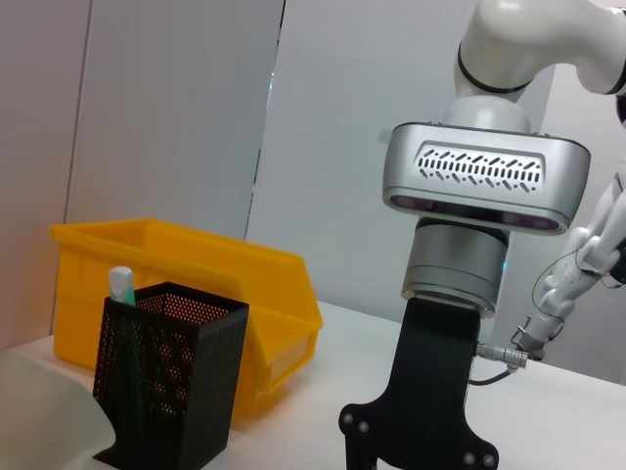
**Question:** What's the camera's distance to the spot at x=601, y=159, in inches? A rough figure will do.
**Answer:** 92 in or so.

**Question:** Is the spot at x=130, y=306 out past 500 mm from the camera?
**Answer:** no

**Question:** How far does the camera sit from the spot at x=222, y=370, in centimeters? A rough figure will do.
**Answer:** Looks like 40 cm.

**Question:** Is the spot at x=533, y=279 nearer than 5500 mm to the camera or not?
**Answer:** yes

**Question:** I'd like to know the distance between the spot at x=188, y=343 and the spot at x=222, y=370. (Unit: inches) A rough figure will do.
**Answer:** I'd say 2 in.

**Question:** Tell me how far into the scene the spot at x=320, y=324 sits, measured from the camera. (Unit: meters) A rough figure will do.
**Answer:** 0.57 m, roughly.

